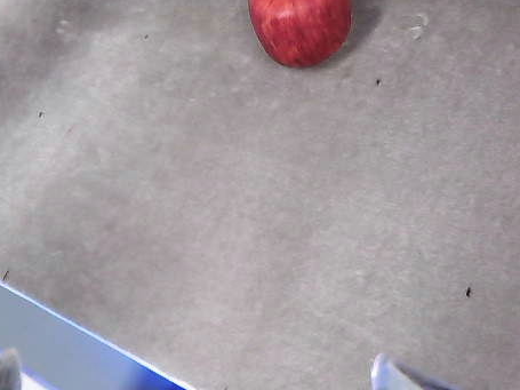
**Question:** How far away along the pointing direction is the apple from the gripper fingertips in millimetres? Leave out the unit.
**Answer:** 274

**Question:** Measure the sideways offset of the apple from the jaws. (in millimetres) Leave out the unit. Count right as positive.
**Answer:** 68

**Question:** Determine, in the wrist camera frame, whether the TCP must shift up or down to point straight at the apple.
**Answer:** up

